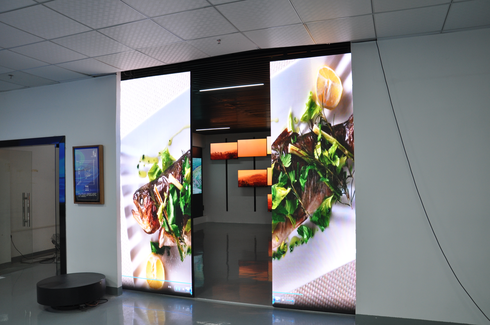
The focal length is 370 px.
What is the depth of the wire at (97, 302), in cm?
447.6
